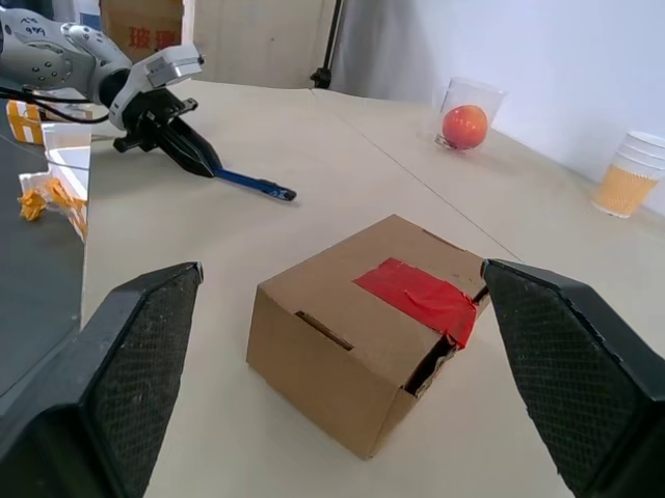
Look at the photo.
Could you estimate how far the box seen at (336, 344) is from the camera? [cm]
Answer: 18.5 centimeters.
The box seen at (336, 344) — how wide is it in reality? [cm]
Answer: 9.0 centimeters.
